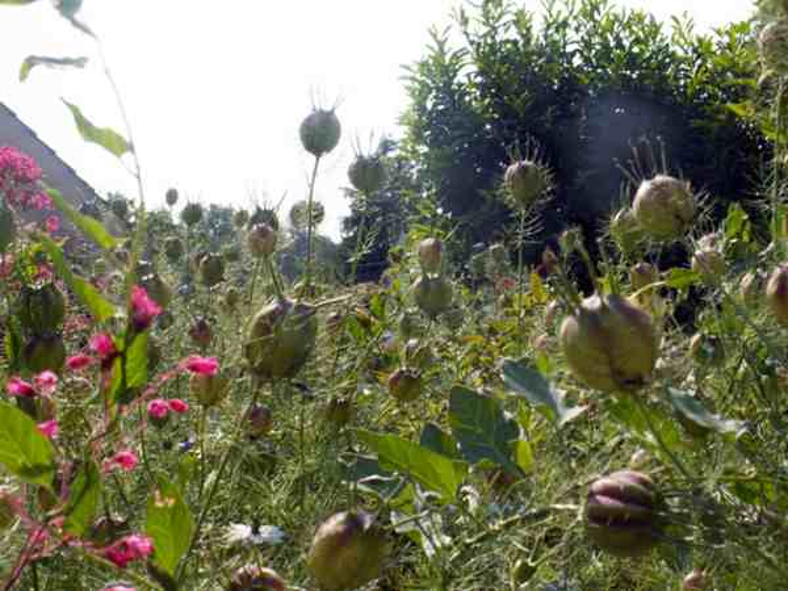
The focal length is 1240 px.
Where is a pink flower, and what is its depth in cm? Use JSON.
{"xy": [129, 549], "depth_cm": 40.2}
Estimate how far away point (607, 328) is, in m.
0.413
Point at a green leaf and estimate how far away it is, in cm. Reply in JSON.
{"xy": [416, 462], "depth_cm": 44.6}
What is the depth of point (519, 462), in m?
0.471
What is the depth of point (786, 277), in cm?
50.7
